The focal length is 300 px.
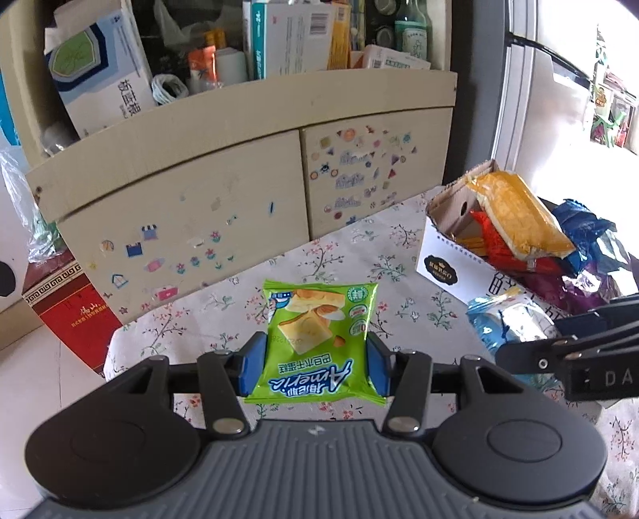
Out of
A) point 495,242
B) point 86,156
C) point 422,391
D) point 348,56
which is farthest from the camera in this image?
point 348,56

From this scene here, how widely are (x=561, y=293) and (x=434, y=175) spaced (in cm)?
29.1

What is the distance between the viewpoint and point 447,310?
0.277 metres

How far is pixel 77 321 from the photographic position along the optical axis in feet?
1.380

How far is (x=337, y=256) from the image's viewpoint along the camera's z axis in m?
0.359

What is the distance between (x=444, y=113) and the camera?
0.374 metres

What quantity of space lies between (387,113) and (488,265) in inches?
8.73

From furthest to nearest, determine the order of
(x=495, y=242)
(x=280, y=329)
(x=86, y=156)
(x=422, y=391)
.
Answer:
(x=495, y=242)
(x=86, y=156)
(x=280, y=329)
(x=422, y=391)

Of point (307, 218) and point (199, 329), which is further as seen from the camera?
point (307, 218)

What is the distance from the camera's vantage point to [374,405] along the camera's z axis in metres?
0.217

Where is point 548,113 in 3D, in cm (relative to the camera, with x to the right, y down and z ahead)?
(40.6, -27.1, 34.6)

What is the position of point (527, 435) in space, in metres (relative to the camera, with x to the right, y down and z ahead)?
(0.049, 0.039, 0.047)

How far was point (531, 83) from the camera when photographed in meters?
0.285

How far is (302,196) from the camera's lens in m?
0.336

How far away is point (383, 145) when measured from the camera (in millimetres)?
353

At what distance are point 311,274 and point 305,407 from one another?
0.158 meters

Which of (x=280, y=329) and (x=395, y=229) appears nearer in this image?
(x=280, y=329)

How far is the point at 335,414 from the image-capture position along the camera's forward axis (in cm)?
21.4

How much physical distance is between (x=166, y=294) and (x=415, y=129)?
1.272 ft

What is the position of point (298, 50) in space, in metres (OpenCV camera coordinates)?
(-0.017, -0.213, 0.234)

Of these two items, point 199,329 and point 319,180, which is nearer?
point 199,329

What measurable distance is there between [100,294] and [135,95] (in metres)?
0.209

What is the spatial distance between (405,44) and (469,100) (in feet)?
0.559
